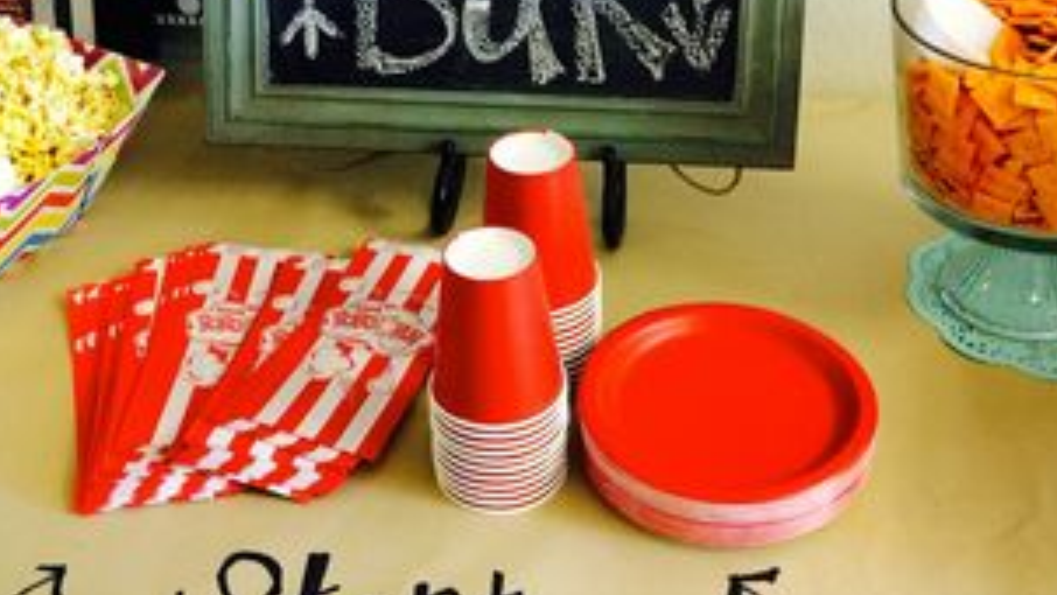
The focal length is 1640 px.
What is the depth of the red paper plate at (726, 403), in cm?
92.6
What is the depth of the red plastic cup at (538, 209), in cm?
91.8
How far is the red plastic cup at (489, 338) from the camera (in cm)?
84.6
